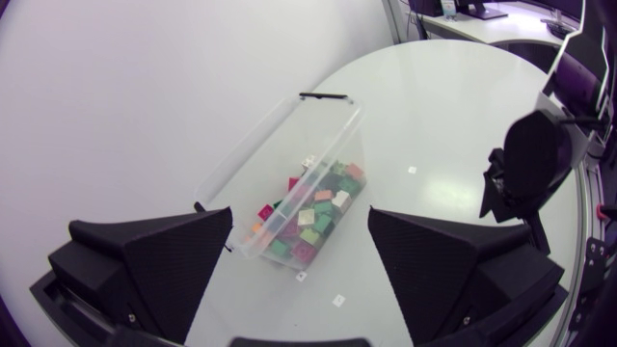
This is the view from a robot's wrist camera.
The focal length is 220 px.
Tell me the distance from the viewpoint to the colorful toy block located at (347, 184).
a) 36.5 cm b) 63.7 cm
a
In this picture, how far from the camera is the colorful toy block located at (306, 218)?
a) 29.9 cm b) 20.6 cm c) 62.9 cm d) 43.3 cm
a
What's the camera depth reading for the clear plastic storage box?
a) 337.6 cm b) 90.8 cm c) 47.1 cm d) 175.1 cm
c
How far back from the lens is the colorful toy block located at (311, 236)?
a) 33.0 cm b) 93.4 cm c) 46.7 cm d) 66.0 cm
a
